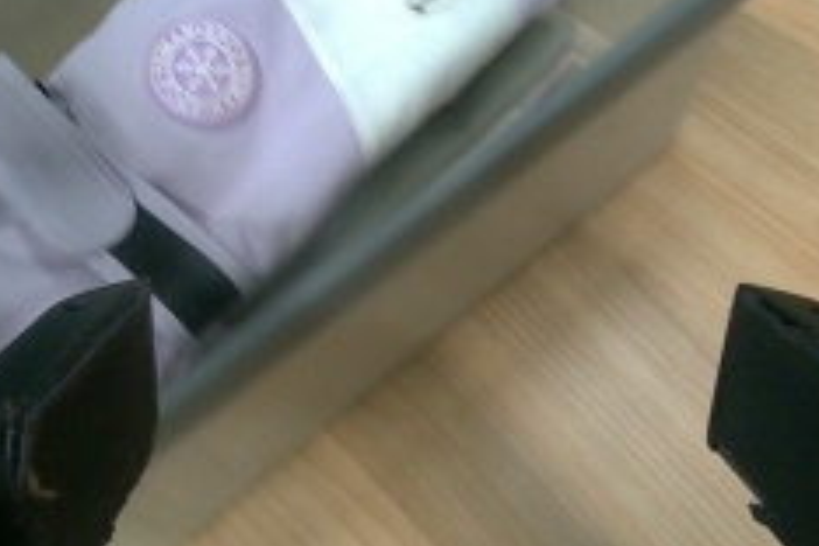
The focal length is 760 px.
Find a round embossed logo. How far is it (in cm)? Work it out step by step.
Location: (204, 64)
Opposite edges: (148, 73), (257, 73)
Size in pixels = 257 − 148 = 109 px
Actual size ≈ 2.9 cm
Distance = focal length × actual size ÷ size in pixels = 760 × 2.9 ÷ 109 = 20.2 cm
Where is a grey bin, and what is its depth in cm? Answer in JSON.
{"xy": [537, 145], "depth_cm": 17.1}
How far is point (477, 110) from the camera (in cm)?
24.5
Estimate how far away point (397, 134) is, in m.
0.205
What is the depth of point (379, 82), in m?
0.205
